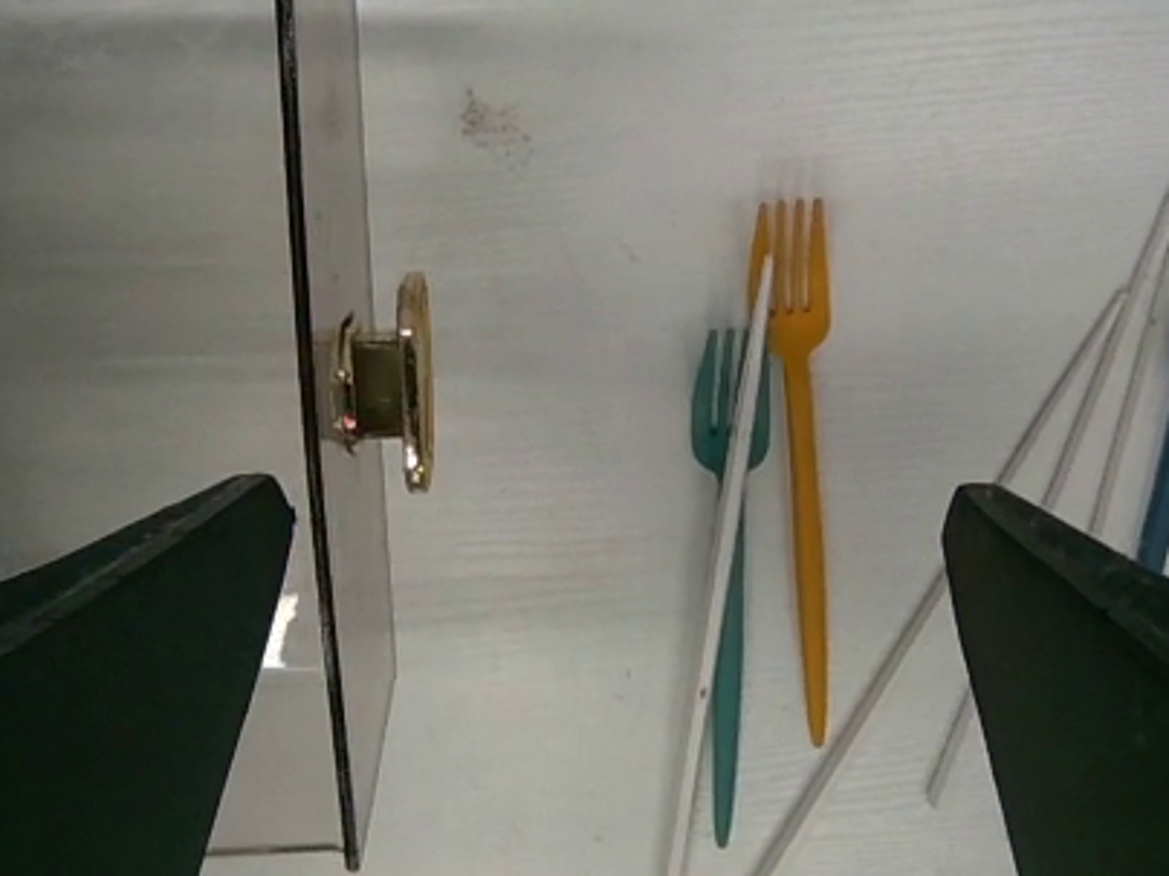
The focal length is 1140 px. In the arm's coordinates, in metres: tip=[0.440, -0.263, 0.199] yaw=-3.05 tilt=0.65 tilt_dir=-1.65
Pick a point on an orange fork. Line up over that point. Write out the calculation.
Orange fork: pixel (794, 232)
Going straight down, the gripper lands at: (559, 287)
Gap right in the image ≈ 0.065 m
Gap up in the image ≈ 0.015 m
Image right, in the arm's axes = (cos(yaw), sin(yaw)) = (cos(-3.05), sin(-3.05)) = (-0.996, -0.091)
Image up, in the arm's axes = (-sin(yaw), cos(yaw)) = (0.091, -0.996)
Move = gap right × image right + gap up × image up = 0.065 × (-0.996, -0.091) + 0.015 × (0.091, -0.996) = (-0.063, -0.021) m
Target = tip + move = (0.440, -0.263) + (-0.063, -0.021) = (0.377, -0.284) m
Distance to move = √((-0.063)² + (-0.021)²) = 0.066 m
Already lined up (within 0.02 m)? 0.066 ≥ 0.02, so no
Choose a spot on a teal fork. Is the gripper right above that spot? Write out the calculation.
Teal fork: pixel (716, 385)
Going straight down, the gripper lands at: (559, 287)
Gap right in the image ≈ 0.045 m
Gap up in the image ≈ -0.029 m
Image right, in the arm's axes = (cos(yaw), sin(yaw)) = (cos(-3.05), sin(-3.05)) = (-0.996, -0.091)
Image up, in the arm's axes = (-sin(yaw), cos(yaw)) = (0.091, -0.996)
Move = gap right × image right + gap up × image up = 0.045 × (-0.996, -0.091) + (-0.029) × (0.091, -0.996) = (-0.047, 0.025) m
Target = tip + move = (0.440, -0.263) + (-0.047, 0.025) = (0.393, -0.238) m
Distance to move = √((-0.047)² + 0.025²) = 0.053 m
Lined up (within 0.02 m)? 0.053 ≥ 0.02, so no
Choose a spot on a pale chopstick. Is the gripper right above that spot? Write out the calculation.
Pale chopstick: pixel (762, 290)
Going straight down, the gripper lands at: (559, 287)
Gap right in the image ≈ 0.055 m
Gap up in the image ≈ 0.000 m
Image right, in the arm's axes = (cos(yaw), sin(yaw)) = (cos(-3.05), sin(-3.05)) = (-0.996, -0.091)
Image up, in the arm's axes = (-sin(yaw), cos(yaw)) = (0.091, -0.996)
Move = gap right × image right + gap up × image up = 0.055 × (-0.996, -0.091) + 0.000 × (0.091, -0.996) = (-0.055, -0.005) m
Target = tip + move = (0.440, -0.263) + (-0.055, -0.005) = (0.385, -0.268) m
Distance to move = √((-0.055)² + (-0.005)²) = 0.055 m
Lined up (within 0.02 m)? 0.055 ≥ 0.02, so no
